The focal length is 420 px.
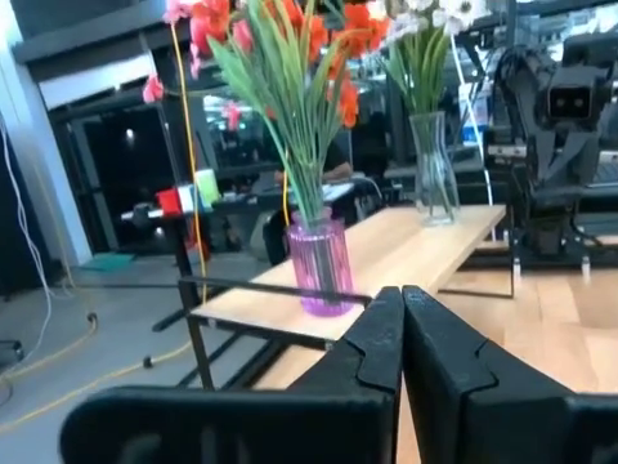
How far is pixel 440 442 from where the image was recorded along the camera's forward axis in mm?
67

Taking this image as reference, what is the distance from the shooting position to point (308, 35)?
37.1cm

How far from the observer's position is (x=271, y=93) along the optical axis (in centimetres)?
37.0

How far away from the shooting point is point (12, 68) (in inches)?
169.08

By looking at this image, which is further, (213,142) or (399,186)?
(213,142)

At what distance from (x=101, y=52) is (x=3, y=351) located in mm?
2815

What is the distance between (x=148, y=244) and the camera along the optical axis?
15.172ft

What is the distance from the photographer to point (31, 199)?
14.128 feet

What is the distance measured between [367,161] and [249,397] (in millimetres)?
3413

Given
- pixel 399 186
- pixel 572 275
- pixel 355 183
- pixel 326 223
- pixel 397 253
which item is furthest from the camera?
pixel 355 183

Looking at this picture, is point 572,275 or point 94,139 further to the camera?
point 94,139

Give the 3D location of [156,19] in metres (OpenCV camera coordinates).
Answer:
(-1.318, -1.844, 3.763)

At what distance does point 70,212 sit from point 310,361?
4784 millimetres

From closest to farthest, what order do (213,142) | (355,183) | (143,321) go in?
(355,183) → (143,321) → (213,142)

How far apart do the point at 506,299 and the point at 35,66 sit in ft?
17.088

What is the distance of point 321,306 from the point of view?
1.116 feet

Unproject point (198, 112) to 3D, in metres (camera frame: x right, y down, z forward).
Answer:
(-1.025, -1.121, 4.044)

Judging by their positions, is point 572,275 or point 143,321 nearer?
point 572,275

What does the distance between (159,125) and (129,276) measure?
4.886 ft

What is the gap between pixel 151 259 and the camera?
4678 mm

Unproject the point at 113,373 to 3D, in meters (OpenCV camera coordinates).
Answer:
(-1.072, 0.782, 2.396)

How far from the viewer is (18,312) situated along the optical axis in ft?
12.449

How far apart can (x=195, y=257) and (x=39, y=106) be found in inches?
88.13
